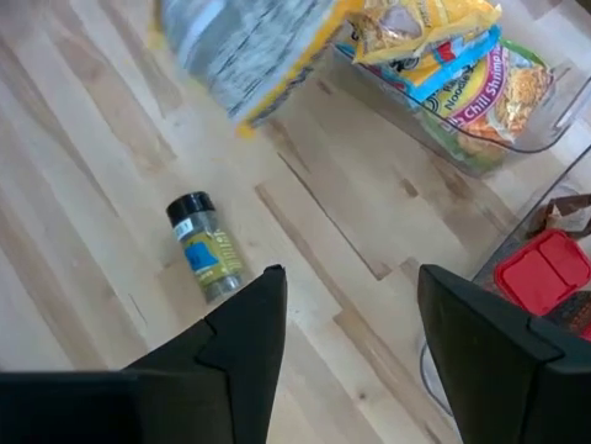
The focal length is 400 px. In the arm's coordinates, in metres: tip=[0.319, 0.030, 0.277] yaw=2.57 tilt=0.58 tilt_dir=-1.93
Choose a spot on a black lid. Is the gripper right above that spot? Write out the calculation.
Black lid: at (195, 202)
Spot straight below the gripper: (374, 300)
Offset right in the image: about -0.165 m
Offset up in the image: about 0.089 m
Image right, in the arm's axes = (cos(yaw), sin(yaw)) = (cos(2.57), sin(2.57)) = (-0.841, 0.541)
Image up, in the arm's axes = (-sin(yaw), cos(yaw)) = (-0.541, -0.841)
Move = offset right * image right + offset up * image up = -0.165 * (-0.841, 0.541) + 0.089 * (-0.541, -0.841) = (0.091, -0.164) m
Goal = tip + move = (0.319, 0.030) + (0.091, -0.164) = (0.410, -0.134) m
Distance to move = sqrt(0.091^2 + (-0.164)^2) = 0.188 m
Lined up (within 0.02 m)? 0.188 >= 0.02, so no
